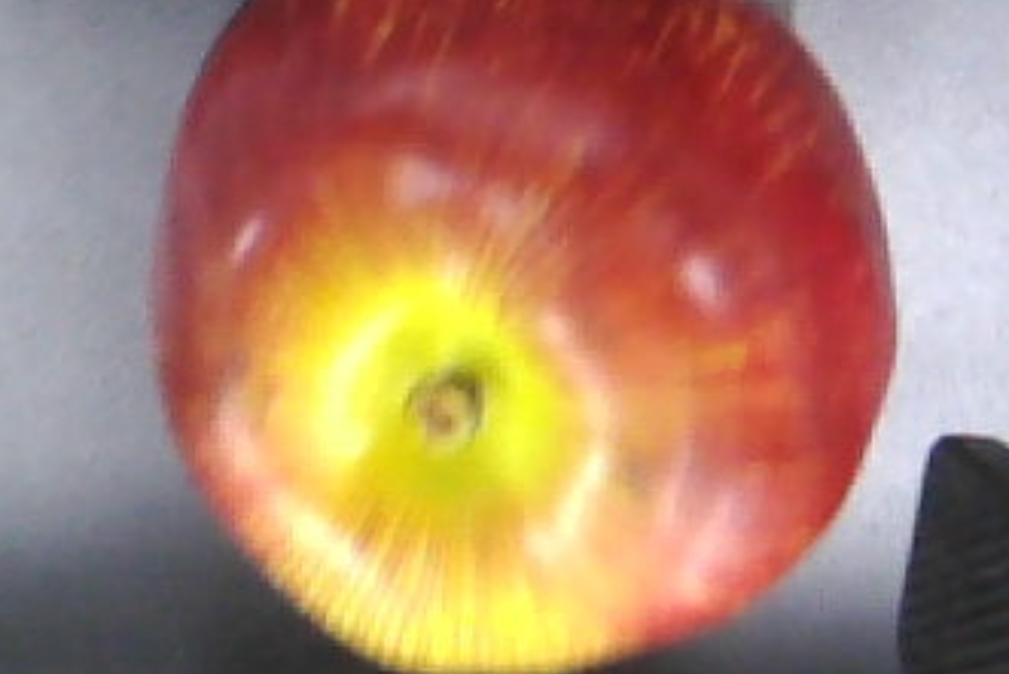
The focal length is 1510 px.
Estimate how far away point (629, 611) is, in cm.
13.9
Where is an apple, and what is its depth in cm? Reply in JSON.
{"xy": [525, 300], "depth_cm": 12.8}
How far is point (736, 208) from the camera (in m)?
0.13
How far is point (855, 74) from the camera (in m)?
0.20
